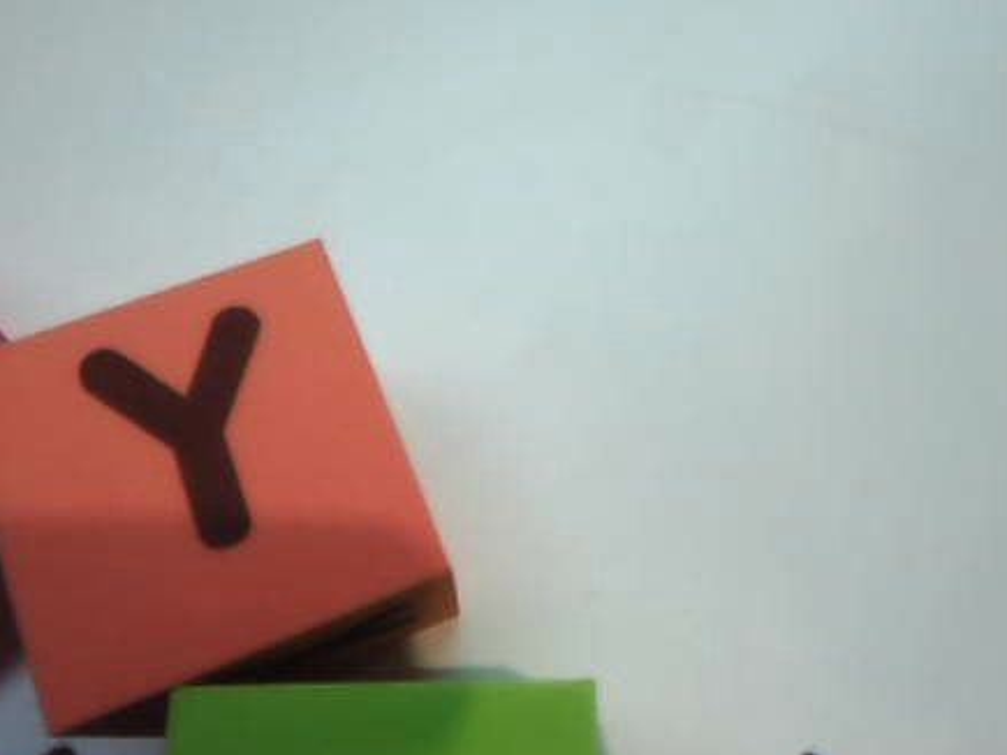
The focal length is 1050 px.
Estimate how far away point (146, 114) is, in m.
0.21
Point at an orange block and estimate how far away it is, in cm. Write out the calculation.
Pixel: (204, 501)
Opposite edges: (2, 555), (392, 425)
Size in the image = √((392 − 2)² + (555 − 425)²) = 411 px
True size ≈ 4.9 cm
Distance from the camera = focal length × true size / size in the image = 1050 × 4.9 / 411 = 12.5 cm
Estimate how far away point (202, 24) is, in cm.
21.3
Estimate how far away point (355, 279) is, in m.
0.20
